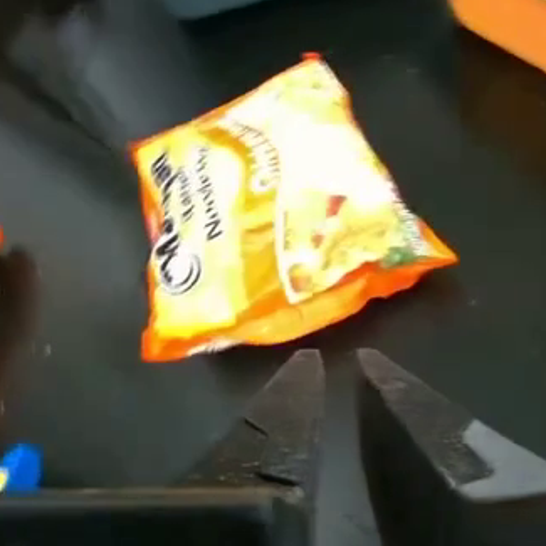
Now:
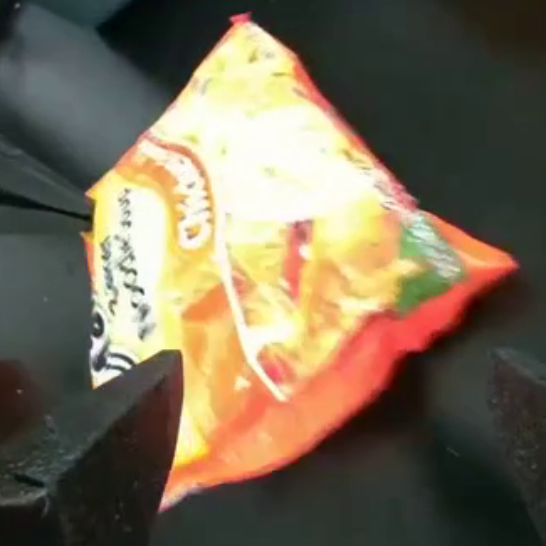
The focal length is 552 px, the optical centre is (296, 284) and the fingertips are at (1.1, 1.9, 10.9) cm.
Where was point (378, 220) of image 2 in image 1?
[386, 209]
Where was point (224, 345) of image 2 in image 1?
[267, 257]
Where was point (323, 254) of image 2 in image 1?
[347, 218]
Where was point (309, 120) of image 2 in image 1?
[355, 137]
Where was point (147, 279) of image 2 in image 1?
[220, 204]
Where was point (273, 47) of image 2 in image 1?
[332, 84]
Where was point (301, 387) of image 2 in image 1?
[308, 298]
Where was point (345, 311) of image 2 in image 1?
[350, 257]
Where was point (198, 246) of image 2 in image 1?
[267, 191]
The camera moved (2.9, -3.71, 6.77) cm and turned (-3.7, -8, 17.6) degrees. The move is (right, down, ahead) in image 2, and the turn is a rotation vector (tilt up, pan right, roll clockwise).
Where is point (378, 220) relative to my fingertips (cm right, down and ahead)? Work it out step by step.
Same point in image 1: (386, 209)
Lens distortion: small
With the camera's turn undone = (386, 209) rotated by (3.7, 8, -17.6) degrees = (434, 133)
Disparity in y = 133 - 220 = -87 px
Pixels from centre = 133 - 284 = -151 px
Depth = (focal length · move down - pixels from centre · move ahead) / disparity = (552 · (-3.71) - (-151) · 6.77) / (-87) = (-2047.92 - (-1022.27)) / (-87) = -1025.65 / (-87) = 11.8 cm
Right of the camera = (x - centre x) · depth / focal length = (378 - 296) · 11.8 / 552 = 1.8 cm
Down from the camera = (y - centre y) · depth / focal length = (220 - 284) · 11.8 / 552 = -1.4 cm
Offset = (right, down, depth) - fingertips = (1.8, -1.4, 11.8) - (1.1, 1.9, 10.9) = (0.7, -3.3, 0.9) cm
Is that point where the fingertips would close? no
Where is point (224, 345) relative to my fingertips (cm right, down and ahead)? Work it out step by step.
Same point in image 1: (267, 257)
Lens distortion: small
With the camera's turn undone = (267, 257) rotated by (3.7, 8, -17.6) degrees = (331, 220)
Disparity in y = 220 - 345 = -125 px
Pixels from centre = 220 - 284 = -64 px
Depth = (focal length · move down - pixels from centre · move ahead) / disparity = (552 · (-3.71) - (-64) · 6.77) / (-125) = (-2047.92 - (-433.28)) / (-125) = -1614.64 / (-125) = 12.9 cm
Right of the camera = (x - centre x) · depth / focal length = (224 - 296) · 12.9 / 552 = -1.7 cm
Down from the camera = (y - centre y) · depth / focal length = (345 - 284) · 12.9 / 552 = 1.4 cm
Offset = (right, down, depth) - fingertips = (-1.7, 1.4, 12.9) - (1.1, 1.9, 10.9) = (-2.8, -0.5, 2.0) cm
Is that point where the fingertips would close? no
